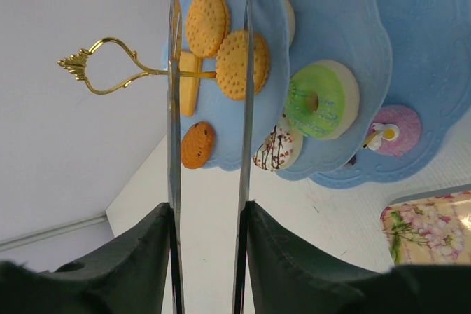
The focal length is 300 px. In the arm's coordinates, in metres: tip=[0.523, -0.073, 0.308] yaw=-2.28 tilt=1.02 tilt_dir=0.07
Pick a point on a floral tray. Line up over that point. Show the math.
Floral tray: pixel (446, 229)
Going straight down, the gripper lands at: (396, 150)
Gap right in the image ≈ 0.048 m
Gap up in the image ≈ -0.081 m
Image right, in the arm's axes = (cos(yaw), sin(yaw)) = (cos(-2.28), sin(-2.28)) = (-0.651, -0.759)
Image up, in the arm's axes = (-sin(yaw), cos(yaw)) = (0.759, -0.651)
Move = gap right · image right + gap up · image up = 0.048 · (-0.651, -0.759) + (-0.081) · (0.759, -0.651) = (-0.093, 0.016) m
Goal = tip + move = (0.523, -0.073) + (-0.093, 0.016) = (0.430, -0.057) m
Distance to move = √((-0.093)² + 0.016²) = 0.094 m
Lined up before moving (within 0.02 m)? 0.094 ≥ 0.02, so no
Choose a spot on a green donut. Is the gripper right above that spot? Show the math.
Green donut: pixel (322, 83)
Going straight down, the gripper lands at: (396, 150)
Gap right in the image ≈ -0.023 m
Gap up in the image ≈ 0.064 m
Image right, in the arm's axes = (cos(yaw), sin(yaw)) = (cos(-2.28), sin(-2.28)) = (-0.651, -0.759)
Image up, in the arm's axes = (-sin(yaw), cos(yaw)) = (0.759, -0.651)
Move = gap right · image right + gap up · image up = -0.023 · (-0.651, -0.759) + 0.064 · (0.759, -0.651) = (0.064, -0.024) m
Goal = tip + move = (0.523, -0.073) + (0.064, -0.024) = (0.587, -0.097) m
Distance to move = √(0.064² + (-0.024)²) = 0.068 m
Lined up (within 0.02 m)? 0.068 ≥ 0.02, so no
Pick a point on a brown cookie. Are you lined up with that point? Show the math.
Brown cookie: pixel (197, 145)
Going straight down, the gripper lands at: (396, 150)
Gap right in the image ≈ -0.094 m
Gap up in the image ≈ 0.014 m
Image right, in the arm's axes = (cos(yaw), sin(yaw)) = (cos(-2.28), sin(-2.28)) = (-0.651, -0.759)
Image up, in the arm's axes = (-sin(yaw), cos(yaw)) = (0.759, -0.651)
Move = gap right · image right + gap up · image up = -0.094 · (-0.651, -0.759) + 0.014 · (0.759, -0.651) = (0.072, 0.062) m
Goal = tip + move = (0.523, -0.073) + (0.072, 0.062) = (0.595, -0.011) m
Distance to move = √(0.072² + 0.062²) = 0.095 m
Lined up (within 0.02 m)? 0.095 ≥ 0.02, so no
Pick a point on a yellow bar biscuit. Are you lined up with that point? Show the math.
Yellow bar biscuit: pixel (191, 63)
Going straight down, the gripper lands at: (396, 150)
Gap right in the image ≈ -0.106 m
Gap up in the image ≈ 0.083 m
Image right, in the arm's axes = (cos(yaw), sin(yaw)) = (cos(-2.28), sin(-2.28)) = (-0.651, -0.759)
Image up, in the arm's axes = (-sin(yaw), cos(yaw)) = (0.759, -0.651)
Move = gap right · image right + gap up · image up = -0.106 · (-0.651, -0.759) + 0.083 · (0.759, -0.651) = (0.132, 0.026) m
Goal = tip + move = (0.523, -0.073) + (0.132, 0.026) = (0.655, -0.047) m
Distance to move = √(0.132² + 0.026²) = 0.135 m
Lined up (within 0.02 m)? 0.135 ≥ 0.02, so no
